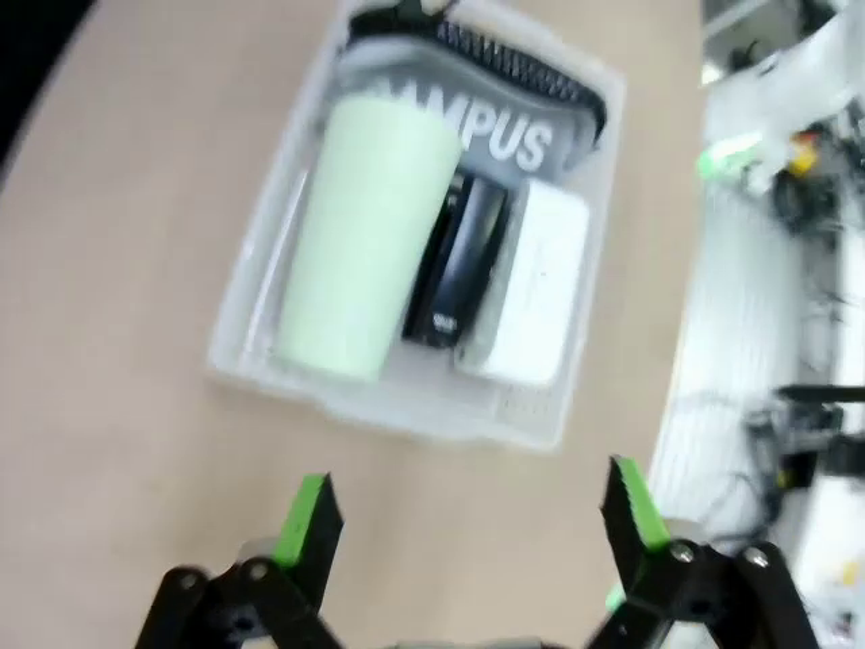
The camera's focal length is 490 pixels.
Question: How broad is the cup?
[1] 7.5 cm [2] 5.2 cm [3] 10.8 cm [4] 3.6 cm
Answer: 1

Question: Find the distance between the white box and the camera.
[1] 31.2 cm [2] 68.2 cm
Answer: 1

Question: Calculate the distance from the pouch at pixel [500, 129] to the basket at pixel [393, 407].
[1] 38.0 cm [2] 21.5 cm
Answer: 2

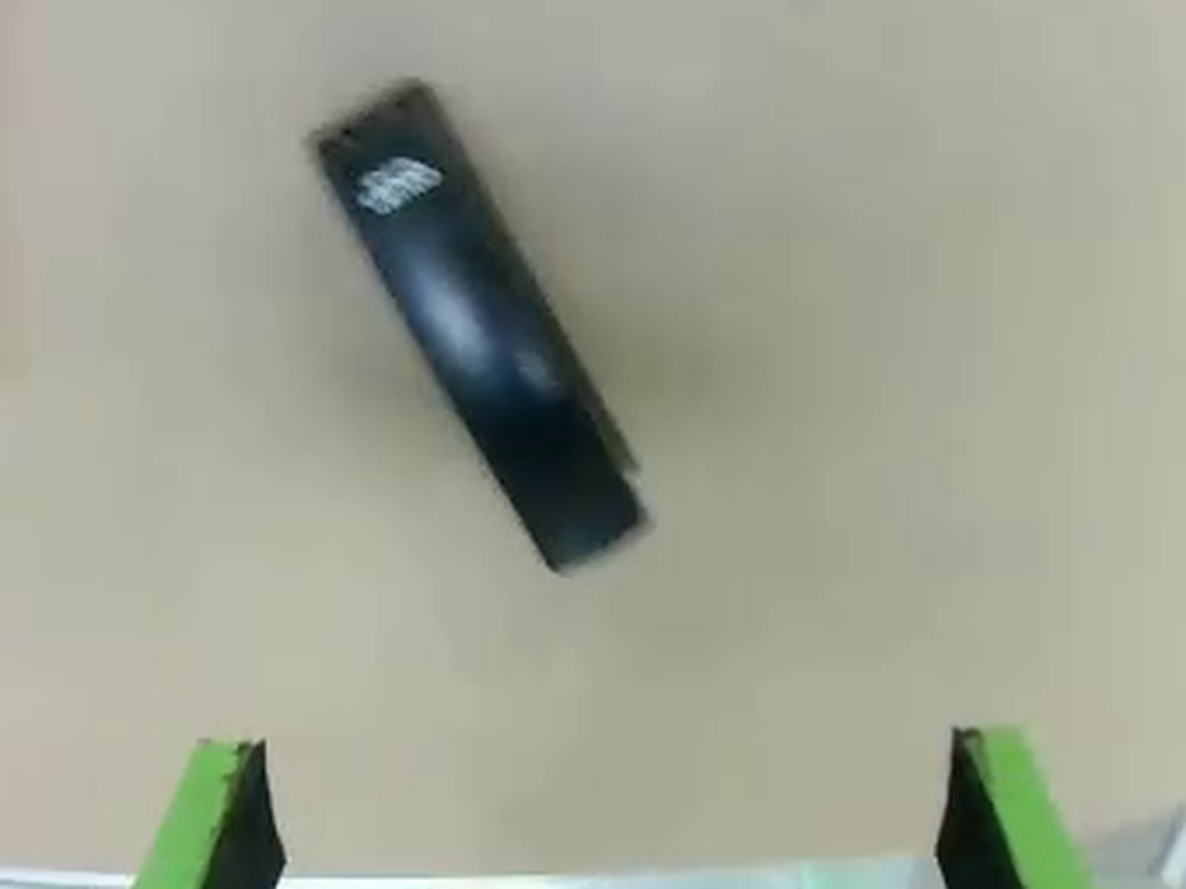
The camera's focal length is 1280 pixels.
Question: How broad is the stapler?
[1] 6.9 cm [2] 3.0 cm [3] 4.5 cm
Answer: 2

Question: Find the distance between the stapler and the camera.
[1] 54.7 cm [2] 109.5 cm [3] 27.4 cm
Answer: 3

